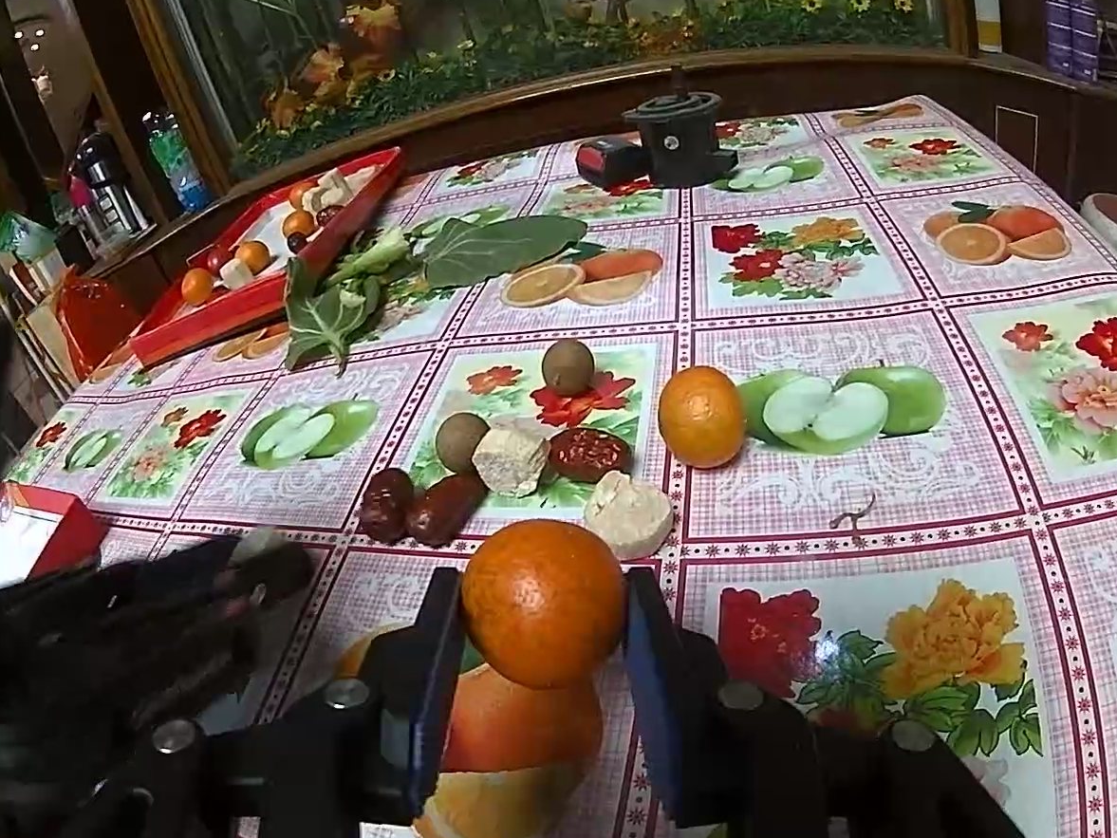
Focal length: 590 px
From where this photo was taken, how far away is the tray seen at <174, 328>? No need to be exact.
Approximately 0.40 m
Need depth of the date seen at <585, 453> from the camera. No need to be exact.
Approximately 0.19 m
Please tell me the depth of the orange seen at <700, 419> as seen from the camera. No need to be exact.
Approximately 0.18 m
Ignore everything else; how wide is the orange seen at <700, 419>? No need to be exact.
Approximately 0.03 m
